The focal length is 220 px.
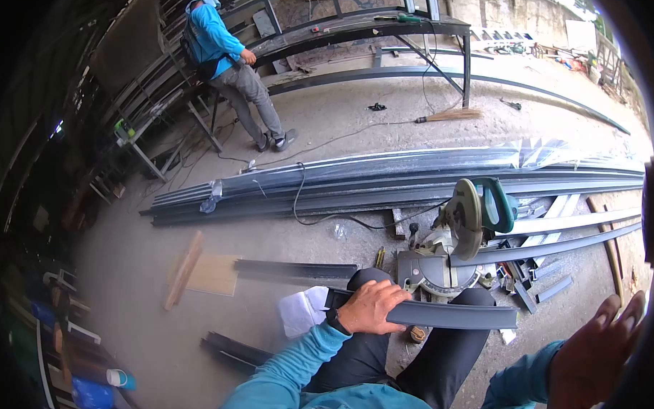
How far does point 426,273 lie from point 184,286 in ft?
4.534

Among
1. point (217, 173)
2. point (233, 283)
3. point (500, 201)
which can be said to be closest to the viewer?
point (500, 201)

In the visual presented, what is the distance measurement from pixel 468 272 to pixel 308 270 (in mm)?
743

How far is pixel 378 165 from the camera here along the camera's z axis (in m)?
1.158

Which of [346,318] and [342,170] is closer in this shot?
[346,318]

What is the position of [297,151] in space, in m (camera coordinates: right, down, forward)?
(-0.224, -0.405, 1.654)

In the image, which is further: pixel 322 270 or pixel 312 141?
pixel 312 141

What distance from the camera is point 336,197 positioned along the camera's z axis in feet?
3.950

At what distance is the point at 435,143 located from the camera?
133.4cm

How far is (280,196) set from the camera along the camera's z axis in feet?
4.276

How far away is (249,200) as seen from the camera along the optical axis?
1.313m

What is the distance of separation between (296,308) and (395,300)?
65.6 centimetres

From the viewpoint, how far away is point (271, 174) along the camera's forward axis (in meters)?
1.316

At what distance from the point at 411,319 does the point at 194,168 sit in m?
2.308

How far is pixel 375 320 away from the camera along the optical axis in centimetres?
38.2

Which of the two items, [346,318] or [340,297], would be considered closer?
[346,318]

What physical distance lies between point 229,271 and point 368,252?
0.774 metres

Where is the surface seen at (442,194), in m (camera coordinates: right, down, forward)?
(0.566, -0.052, 0.979)

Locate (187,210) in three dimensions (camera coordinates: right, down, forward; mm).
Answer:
(-1020, 37, 1391)

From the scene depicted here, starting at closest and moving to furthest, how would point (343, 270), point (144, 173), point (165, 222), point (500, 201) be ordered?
1. point (500, 201)
2. point (343, 270)
3. point (165, 222)
4. point (144, 173)

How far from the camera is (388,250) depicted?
1002 millimetres

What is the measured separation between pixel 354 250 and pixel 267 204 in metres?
0.589

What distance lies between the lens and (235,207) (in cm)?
132.3
